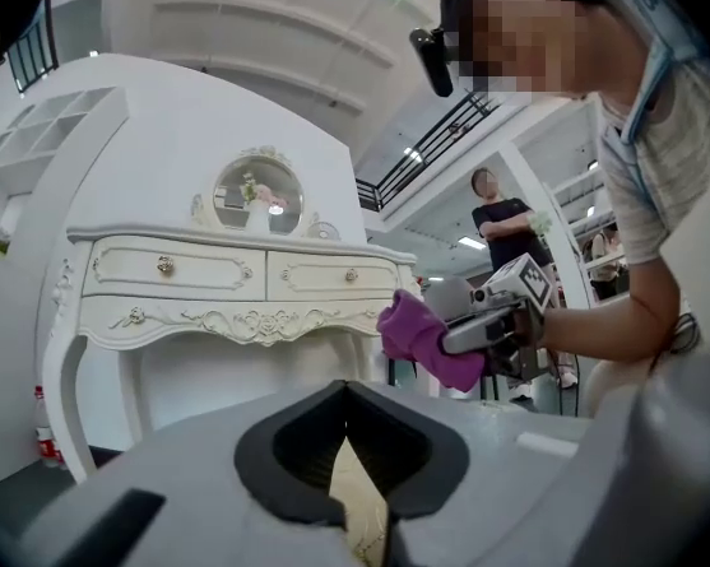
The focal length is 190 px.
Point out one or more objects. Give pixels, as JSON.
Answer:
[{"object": "seat", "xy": [356, 502]}]

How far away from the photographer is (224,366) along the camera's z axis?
582 mm

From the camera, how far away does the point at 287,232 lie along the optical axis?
891 mm

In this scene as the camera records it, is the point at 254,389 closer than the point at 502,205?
Yes

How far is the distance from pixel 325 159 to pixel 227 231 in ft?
3.788

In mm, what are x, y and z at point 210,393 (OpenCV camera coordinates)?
(-516, 397, 530)

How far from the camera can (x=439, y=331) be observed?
198 mm

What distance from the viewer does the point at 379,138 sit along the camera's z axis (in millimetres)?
3980

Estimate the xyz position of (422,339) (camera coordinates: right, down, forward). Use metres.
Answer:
(0.072, 0.059, 0.196)

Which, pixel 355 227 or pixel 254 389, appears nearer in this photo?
pixel 254 389

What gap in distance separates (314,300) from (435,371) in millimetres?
305

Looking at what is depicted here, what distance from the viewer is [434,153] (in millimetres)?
2896

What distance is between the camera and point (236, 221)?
773 millimetres

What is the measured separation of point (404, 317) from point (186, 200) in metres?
0.994

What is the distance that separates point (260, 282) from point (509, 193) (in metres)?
3.941

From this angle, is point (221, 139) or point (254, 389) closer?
point (254, 389)

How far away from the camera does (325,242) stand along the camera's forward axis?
0.477 metres

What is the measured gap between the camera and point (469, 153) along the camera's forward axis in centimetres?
212.1
